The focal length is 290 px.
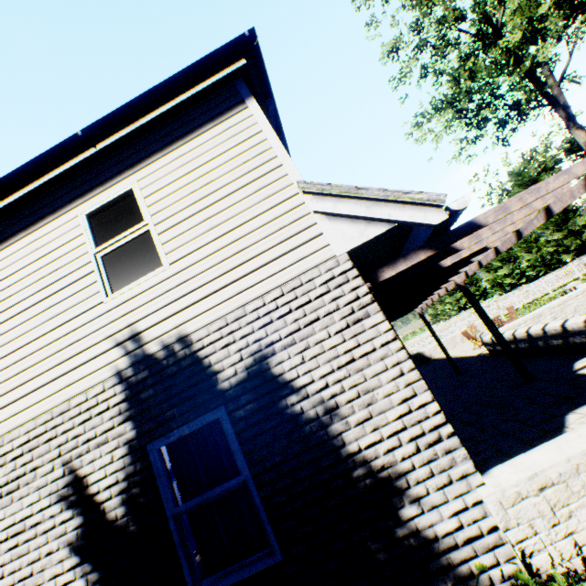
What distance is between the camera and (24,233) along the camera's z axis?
4539mm

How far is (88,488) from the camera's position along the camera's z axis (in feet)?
11.3

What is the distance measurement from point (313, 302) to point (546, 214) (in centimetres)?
395

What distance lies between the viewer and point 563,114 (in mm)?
16250

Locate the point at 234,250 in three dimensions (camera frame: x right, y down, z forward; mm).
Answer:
(-755, -553, 3805)

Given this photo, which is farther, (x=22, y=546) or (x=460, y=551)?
(x=22, y=546)

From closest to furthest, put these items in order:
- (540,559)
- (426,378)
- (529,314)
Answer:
(540,559) → (529,314) → (426,378)

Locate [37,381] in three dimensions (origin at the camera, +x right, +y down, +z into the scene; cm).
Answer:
(-338, 117, 389)

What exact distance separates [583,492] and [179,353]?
13.8 feet

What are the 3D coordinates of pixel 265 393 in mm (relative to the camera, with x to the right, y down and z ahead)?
(-306, 1134, 3314)

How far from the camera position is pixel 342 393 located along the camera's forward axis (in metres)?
3.17

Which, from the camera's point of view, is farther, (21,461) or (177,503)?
(21,461)

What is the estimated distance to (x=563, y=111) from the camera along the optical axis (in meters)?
16.2

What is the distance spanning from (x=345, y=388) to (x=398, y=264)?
1660mm

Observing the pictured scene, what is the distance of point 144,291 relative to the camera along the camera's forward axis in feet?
12.8

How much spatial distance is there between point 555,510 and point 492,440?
3.13 m

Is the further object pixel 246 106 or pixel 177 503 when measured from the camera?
pixel 246 106

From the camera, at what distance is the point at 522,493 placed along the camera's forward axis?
2.65 meters

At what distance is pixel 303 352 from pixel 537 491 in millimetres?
2455

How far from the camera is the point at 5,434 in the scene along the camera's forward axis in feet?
12.5

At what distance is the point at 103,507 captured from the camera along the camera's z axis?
3.35 meters

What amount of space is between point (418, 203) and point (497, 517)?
3146 mm

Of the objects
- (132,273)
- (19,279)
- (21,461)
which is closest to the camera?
(21,461)
